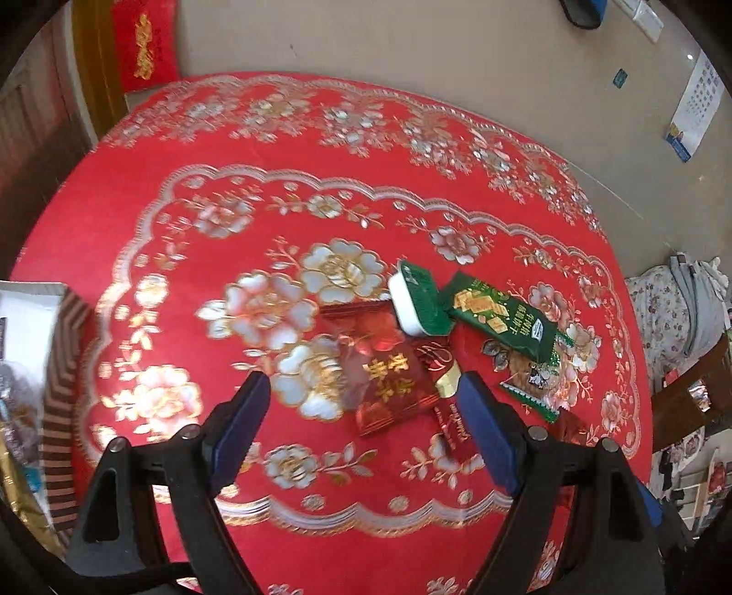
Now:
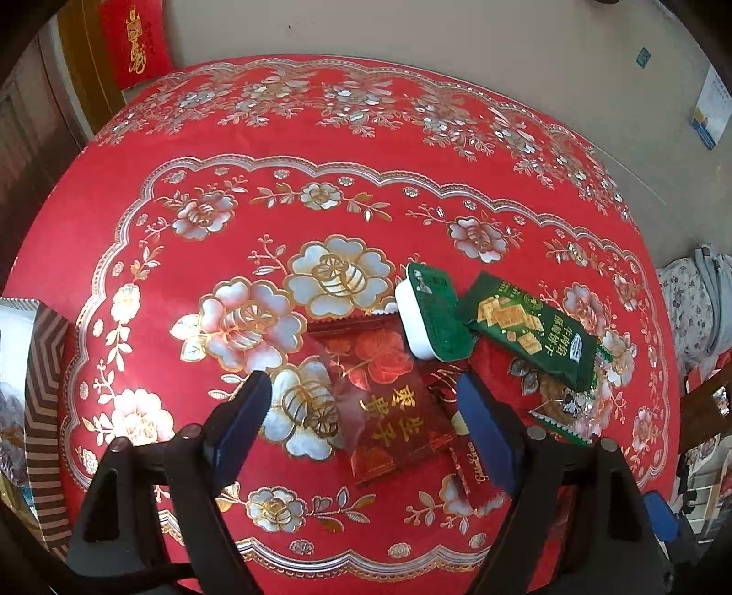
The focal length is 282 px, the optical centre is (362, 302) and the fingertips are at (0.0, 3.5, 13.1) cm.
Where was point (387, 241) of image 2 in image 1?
[380, 245]
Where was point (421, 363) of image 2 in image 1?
[410, 339]
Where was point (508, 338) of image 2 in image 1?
[479, 321]
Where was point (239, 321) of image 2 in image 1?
[260, 305]
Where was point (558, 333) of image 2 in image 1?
[522, 318]
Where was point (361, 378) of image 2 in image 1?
[365, 347]
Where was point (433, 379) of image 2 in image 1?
[420, 352]
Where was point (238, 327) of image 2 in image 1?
[259, 311]
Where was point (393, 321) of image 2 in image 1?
[388, 306]
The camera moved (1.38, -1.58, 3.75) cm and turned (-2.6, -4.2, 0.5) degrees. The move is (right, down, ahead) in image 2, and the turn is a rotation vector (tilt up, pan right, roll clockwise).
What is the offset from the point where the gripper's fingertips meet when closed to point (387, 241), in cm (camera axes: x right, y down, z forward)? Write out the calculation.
Match in image 1: (380, 245)
Lens distortion: small
Corrected for the turn = (380, 245) rotated by (2.6, 4.2, -0.5) degrees = (401, 231)
Disparity in x = 401 - 387 = 14 px
Pixels from centre = 401 - 362 = 39 px
Depth = (focal length * move right - pixels from centre * move ahead) / disparity = (282 * 1.38 - 39 * 3.75) / 14 = (389.16 - 146.25) / 14 = 242.91 / 14 = 17.4 cm
Right of the camera = (x - centre x) * depth / focal length = (387 - 362) * 17.4 / 282 = 1.5 cm
Down from the camera = (y - centre y) * depth / focal length = (241 - 302) * 17.4 / 282 = -3.8 cm
Offset = (right, down, depth) - fingertips = (1.5, -3.8, 17.4) - (0.0, 3.5, 13.1) = (1.5, -7.3, 4.3) cm
Would the fingertips close on that exact spot? no
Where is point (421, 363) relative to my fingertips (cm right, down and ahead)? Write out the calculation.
Match in image 1: (410, 339)
Lens distortion: small
Corrected for the turn = (410, 339) rotated by (2.6, 4.2, -0.5) degrees = (432, 326)
Disparity in y = 326 - 363 = -37 px
Pixels from centre = 326 - 302 = 24 px
Depth = (focal length * move down - pixels from centre * move ahead) / disparity = (282 * (-1.58) - 24 * 3.75) / (-37) = (-445.56 - 90) / (-37) = -535.56 / (-37) = 14.5 cm
Right of the camera ≈ 3.1 cm
Down from the camera ≈ 3.3 cm
Offset = (right, down, depth) - fingertips = (3.1, 3.3, 14.5) - (0.0, 3.5, 13.1) = (3.1, -0.2, 1.4) cm
Would the fingertips close on that exact spot? maybe
